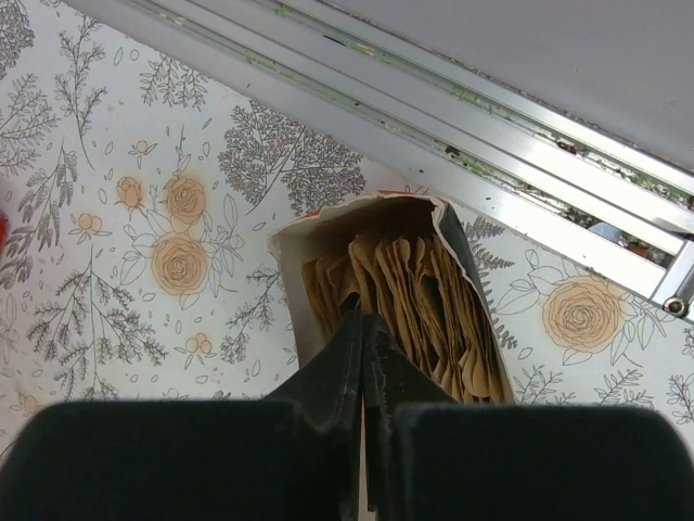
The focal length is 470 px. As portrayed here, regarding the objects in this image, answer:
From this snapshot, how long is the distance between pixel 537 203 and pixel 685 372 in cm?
11.7

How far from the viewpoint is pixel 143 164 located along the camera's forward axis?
0.296m

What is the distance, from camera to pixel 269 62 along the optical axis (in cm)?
28.9

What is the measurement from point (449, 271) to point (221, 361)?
0.638 ft

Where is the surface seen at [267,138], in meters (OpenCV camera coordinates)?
(-0.046, -0.071, 0.276)

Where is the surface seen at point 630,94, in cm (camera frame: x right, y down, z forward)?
(16.7, -9.8, 26.9)

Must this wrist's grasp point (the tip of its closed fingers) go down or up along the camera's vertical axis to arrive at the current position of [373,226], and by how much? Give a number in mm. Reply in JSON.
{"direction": "up", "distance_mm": 31}

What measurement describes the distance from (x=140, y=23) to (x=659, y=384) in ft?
1.213

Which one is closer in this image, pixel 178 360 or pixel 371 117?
pixel 371 117

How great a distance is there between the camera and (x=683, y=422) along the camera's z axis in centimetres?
23.7

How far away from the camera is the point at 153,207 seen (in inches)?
11.70

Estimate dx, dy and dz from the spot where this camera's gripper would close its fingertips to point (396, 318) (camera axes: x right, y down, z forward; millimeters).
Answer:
(11, -1, 4)

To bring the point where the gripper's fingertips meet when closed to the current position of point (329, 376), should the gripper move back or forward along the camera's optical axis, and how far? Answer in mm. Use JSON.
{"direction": "back", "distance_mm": 57}

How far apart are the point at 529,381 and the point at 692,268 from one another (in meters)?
0.108

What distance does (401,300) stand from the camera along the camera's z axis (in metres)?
0.151

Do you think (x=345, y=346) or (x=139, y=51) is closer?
(x=345, y=346)

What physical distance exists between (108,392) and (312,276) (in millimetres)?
238

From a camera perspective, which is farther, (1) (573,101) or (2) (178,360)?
(2) (178,360)

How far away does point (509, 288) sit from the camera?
25.1 cm

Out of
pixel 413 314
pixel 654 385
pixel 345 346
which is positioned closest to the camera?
pixel 345 346

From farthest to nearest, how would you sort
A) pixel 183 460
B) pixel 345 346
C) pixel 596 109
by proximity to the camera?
pixel 596 109, pixel 345 346, pixel 183 460

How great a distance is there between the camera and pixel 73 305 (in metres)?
0.318

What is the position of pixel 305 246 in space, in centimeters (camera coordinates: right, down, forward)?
(-1.3, -0.4, 14.7)

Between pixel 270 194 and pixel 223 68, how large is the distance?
83 millimetres

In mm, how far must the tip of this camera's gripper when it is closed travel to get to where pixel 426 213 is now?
41

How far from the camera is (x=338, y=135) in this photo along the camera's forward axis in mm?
270

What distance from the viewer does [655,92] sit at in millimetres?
264
